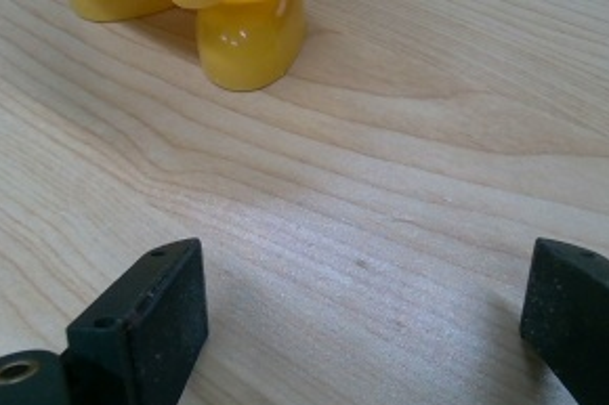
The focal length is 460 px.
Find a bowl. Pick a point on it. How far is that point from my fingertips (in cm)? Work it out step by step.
Where the fingertips would meet: at (362, 278), depth ≈ 11.2 cm
Bowl: at (244, 40), depth ≈ 12.9 cm
Ahead = object depth − fingertip depth = 12.9 − 11.2 = 1.7 cm
Right of the fingertips ≈ -3.2 cm
Down from the fingertips ≈ -6.6 cm
Distance = √(ahead² + right² + down²) = √(1.7² + (-3.2)² + (-6.6)²) = 7.5 cm
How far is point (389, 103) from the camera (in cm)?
13.6
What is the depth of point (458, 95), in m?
0.137
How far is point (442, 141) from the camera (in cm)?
12.9
